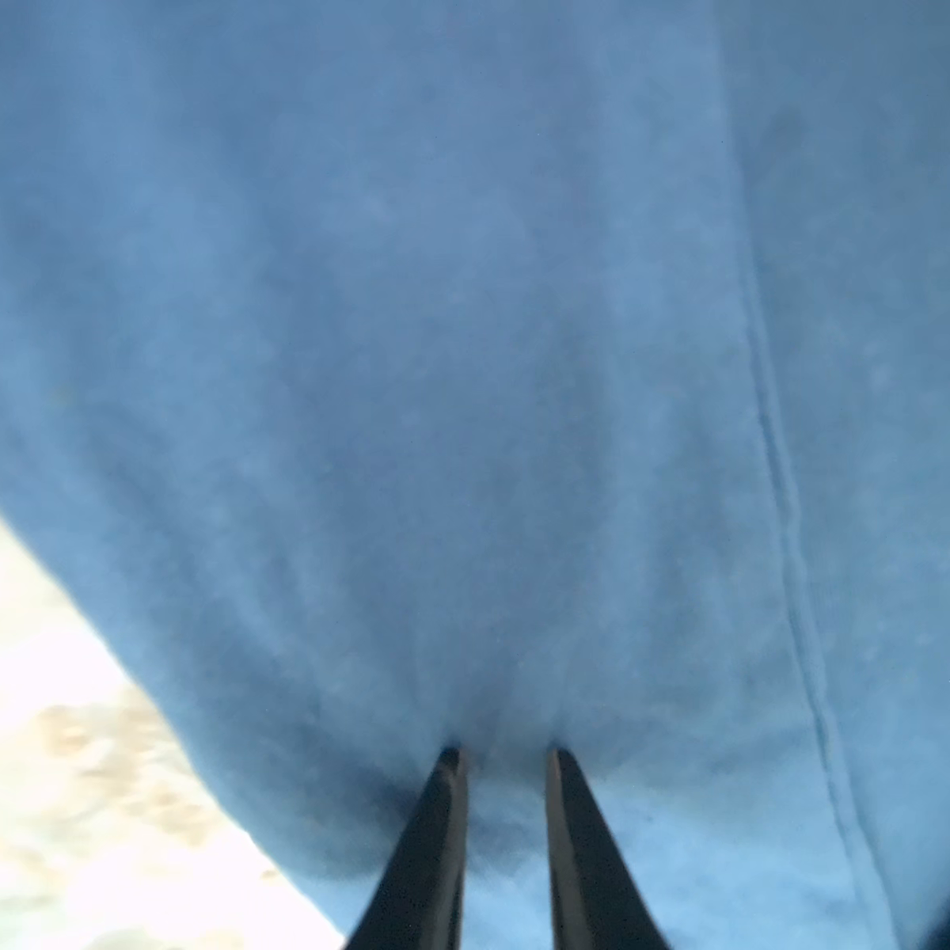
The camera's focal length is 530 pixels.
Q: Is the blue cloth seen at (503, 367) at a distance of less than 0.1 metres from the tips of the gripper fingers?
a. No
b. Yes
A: b. Yes
